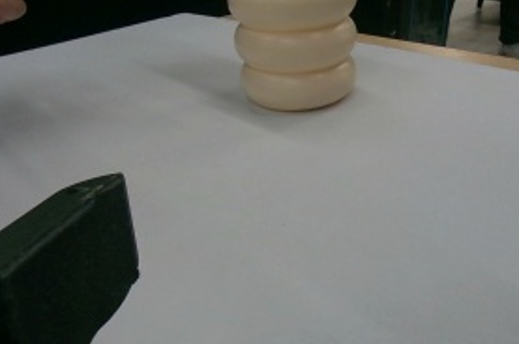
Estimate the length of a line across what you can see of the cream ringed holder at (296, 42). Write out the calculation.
True size ≈ 9.6 cm
Edge pixels: (235, 41), (355, 41)
Apparent size = 355 − 235 = 120 px
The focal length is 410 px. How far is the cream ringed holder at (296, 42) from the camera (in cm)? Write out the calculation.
Distance = focal length × true size ÷ apparent size = 410 × 9.6 ÷ 120 = 32.8 cm
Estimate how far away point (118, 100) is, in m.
0.388
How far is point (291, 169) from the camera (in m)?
0.270
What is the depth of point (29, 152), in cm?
31.0
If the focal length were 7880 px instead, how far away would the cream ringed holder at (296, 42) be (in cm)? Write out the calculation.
Distance = focal length × true size ÷ apparent size = 7880 × 9.6 ÷ 120 = 630.4 cm
